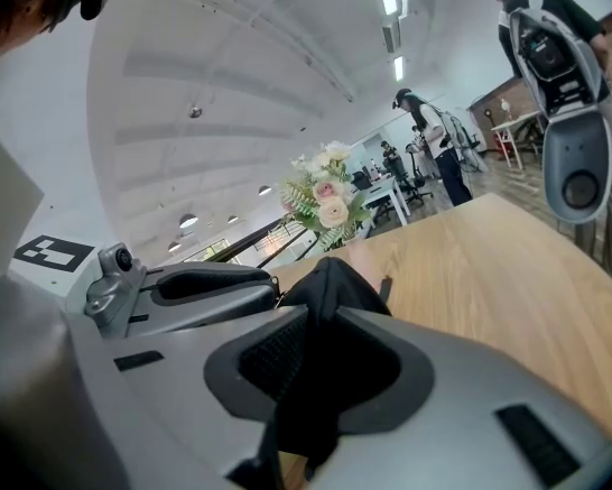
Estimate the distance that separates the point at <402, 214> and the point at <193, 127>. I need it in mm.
about 4047 mm
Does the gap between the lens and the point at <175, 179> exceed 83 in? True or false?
true
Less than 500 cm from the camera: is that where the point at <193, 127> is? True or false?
true
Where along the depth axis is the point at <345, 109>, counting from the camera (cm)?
about 429.7 cm
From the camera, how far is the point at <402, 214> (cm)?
about 167.6 cm
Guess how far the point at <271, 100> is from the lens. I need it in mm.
about 3009 mm
